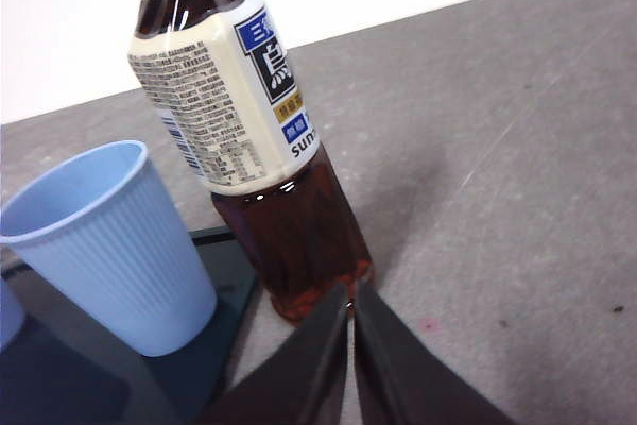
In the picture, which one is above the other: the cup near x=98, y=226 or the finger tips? the cup near x=98, y=226
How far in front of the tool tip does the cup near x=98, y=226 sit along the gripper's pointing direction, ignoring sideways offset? 9.9 cm
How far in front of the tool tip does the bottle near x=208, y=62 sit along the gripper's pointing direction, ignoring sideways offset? 7.6 cm
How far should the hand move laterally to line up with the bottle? 5.2 cm left
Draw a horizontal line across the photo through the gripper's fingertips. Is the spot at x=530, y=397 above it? no
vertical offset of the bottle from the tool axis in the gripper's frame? 5.0 cm up
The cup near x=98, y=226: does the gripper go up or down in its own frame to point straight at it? down
